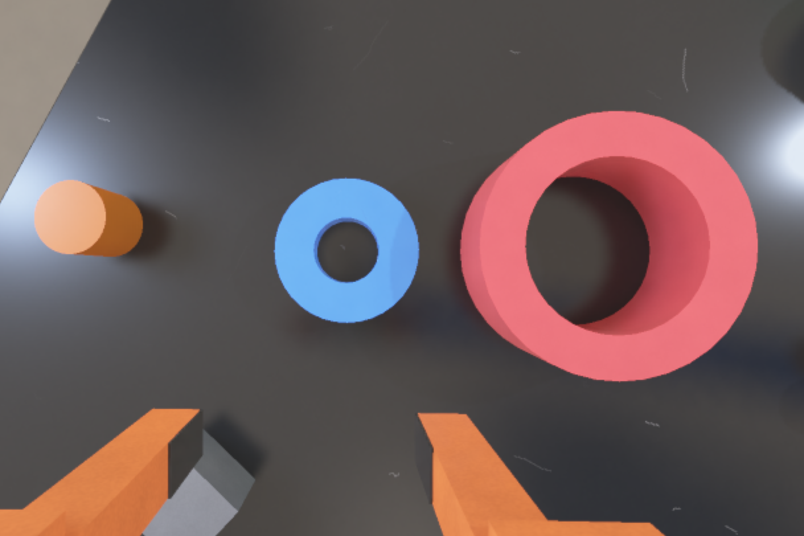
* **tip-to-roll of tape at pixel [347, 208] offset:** right 0.011 m / up 0.073 m / forward 0.115 m
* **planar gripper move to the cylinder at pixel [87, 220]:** left 0.109 m / up 0.066 m
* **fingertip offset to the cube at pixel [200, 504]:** left 0.056 m / down 0.063 m / forward 0.094 m
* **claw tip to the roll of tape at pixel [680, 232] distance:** 0.200 m
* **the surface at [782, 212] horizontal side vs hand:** right
